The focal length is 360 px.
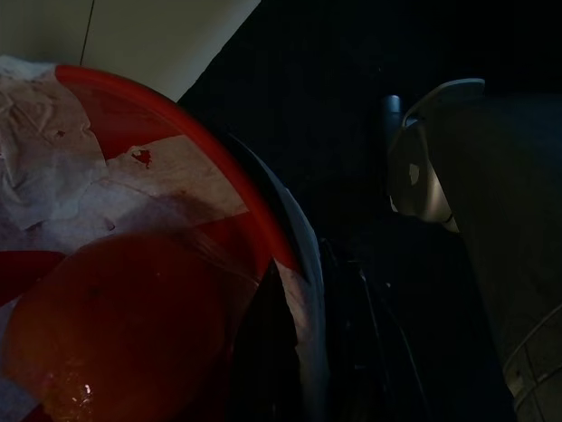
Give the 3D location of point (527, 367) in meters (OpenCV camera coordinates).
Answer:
(0.084, 0.053, 0.122)

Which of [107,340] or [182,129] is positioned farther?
[107,340]

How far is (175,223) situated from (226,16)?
21.68 inches

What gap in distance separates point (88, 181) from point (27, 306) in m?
0.043

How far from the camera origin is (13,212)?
0.121 meters

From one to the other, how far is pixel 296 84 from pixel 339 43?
9.5 cm

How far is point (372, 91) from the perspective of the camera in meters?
0.586

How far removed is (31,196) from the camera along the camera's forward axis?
4.69 inches

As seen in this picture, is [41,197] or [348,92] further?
[348,92]

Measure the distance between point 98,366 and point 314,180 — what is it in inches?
21.73

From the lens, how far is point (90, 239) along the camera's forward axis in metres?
0.126

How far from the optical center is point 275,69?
591 millimetres

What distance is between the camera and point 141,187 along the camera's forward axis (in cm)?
11.9

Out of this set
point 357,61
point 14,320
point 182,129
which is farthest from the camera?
point 357,61

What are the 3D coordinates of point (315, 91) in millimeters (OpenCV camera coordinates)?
(57, -200, 604)

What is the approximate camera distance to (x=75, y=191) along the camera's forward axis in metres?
0.122

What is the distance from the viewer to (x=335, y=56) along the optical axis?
589mm
